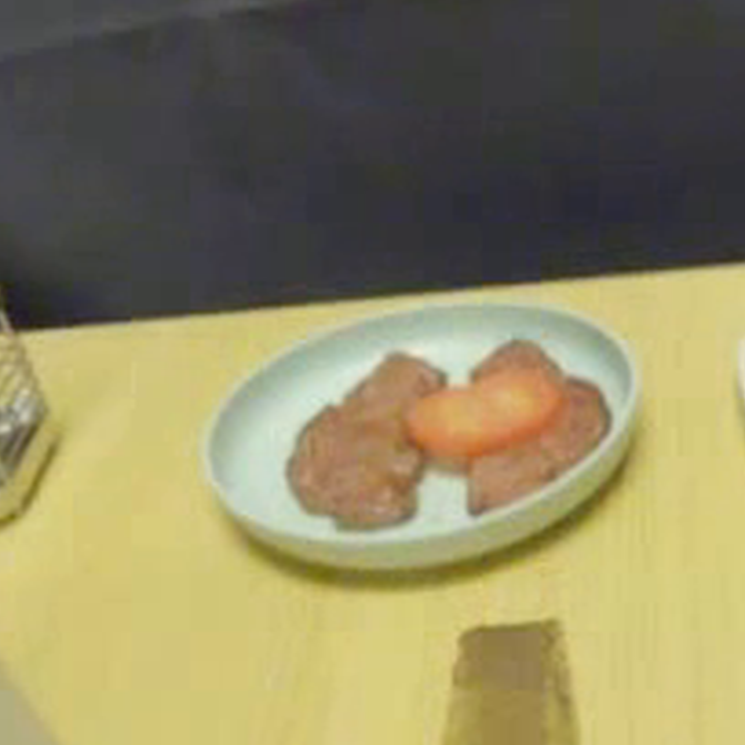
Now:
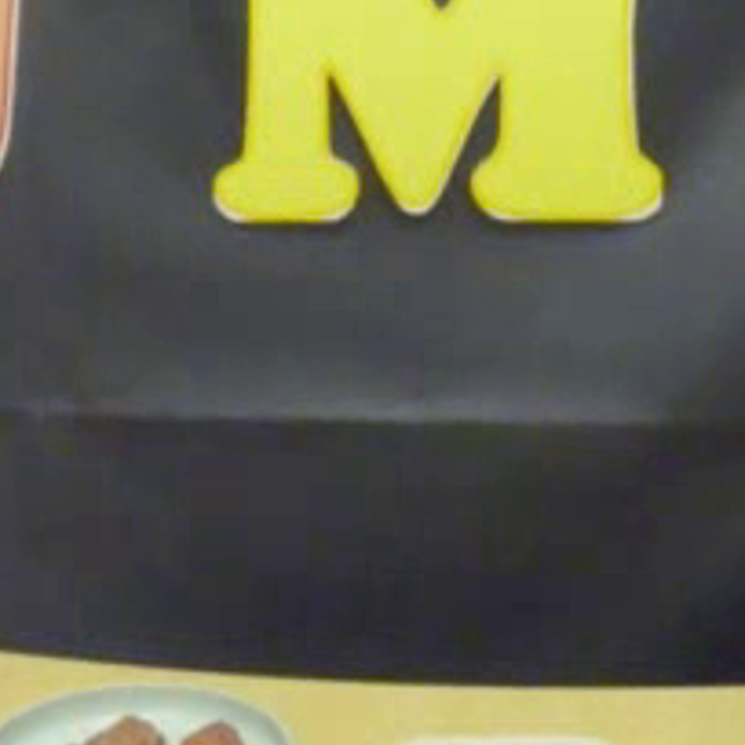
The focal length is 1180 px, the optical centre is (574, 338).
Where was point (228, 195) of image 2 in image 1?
out of view
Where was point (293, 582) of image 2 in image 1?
[562, 176]
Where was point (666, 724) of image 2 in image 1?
out of view
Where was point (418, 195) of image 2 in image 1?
out of view
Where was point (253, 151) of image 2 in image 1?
out of view
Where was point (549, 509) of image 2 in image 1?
out of view
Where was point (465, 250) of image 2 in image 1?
out of view
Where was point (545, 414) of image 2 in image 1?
out of view
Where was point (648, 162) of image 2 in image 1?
out of view
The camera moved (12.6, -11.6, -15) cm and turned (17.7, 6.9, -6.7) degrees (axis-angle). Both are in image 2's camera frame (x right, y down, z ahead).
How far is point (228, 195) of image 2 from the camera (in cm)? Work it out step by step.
In image 1: out of view, so can't triangulate
Depth by eye ~ 89.6 cm
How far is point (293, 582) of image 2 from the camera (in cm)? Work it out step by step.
In image 1: (562, 176)
Lens distortion: too large to triangulate
Depth by eye ~ 92.0 cm
